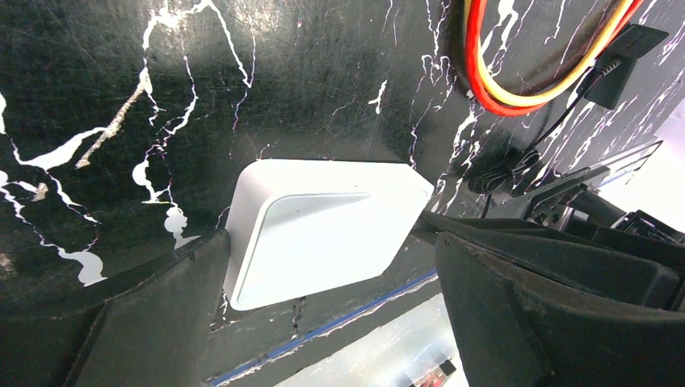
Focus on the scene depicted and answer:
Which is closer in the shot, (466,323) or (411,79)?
(466,323)

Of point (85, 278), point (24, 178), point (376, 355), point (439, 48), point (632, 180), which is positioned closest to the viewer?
point (24, 178)

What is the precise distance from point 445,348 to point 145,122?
2.259 ft

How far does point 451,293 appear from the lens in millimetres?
129

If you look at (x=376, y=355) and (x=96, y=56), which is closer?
(x=96, y=56)

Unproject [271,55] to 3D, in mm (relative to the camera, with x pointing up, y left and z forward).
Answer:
(48, 22, 117)

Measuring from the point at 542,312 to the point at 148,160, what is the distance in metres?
0.120

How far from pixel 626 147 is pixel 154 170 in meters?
0.603

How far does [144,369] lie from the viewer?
0.277 ft

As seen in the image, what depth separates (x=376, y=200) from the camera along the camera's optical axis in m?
0.162

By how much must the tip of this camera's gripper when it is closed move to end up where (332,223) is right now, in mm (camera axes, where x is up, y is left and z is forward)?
(6, -1, 4)

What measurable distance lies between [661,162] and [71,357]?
802 millimetres

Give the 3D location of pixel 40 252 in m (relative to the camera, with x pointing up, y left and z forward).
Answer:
(-0.019, 0.098, 0.114)

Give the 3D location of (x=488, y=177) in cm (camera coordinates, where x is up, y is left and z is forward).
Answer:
(1.5, -12.1, 27.6)

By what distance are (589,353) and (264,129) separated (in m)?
0.116

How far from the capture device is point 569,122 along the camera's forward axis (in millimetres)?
308

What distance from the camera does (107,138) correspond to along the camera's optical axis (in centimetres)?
10.4

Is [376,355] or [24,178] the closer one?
[24,178]

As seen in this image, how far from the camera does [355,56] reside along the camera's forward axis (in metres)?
0.137

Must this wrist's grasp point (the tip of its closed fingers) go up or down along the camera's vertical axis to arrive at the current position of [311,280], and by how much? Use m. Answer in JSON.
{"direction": "down", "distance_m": 0.024}

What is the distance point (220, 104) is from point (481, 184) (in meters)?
0.221

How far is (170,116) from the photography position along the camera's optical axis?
0.111m

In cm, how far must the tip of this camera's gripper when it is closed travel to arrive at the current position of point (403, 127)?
7.3

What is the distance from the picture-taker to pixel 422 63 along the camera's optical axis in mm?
160

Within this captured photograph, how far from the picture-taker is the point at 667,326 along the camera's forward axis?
0.150 ft

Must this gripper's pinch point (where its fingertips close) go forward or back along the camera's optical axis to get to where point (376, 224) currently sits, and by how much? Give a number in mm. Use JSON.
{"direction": "forward", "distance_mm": 25}

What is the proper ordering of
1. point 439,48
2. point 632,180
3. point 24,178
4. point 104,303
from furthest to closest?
point 632,180, point 439,48, point 24,178, point 104,303
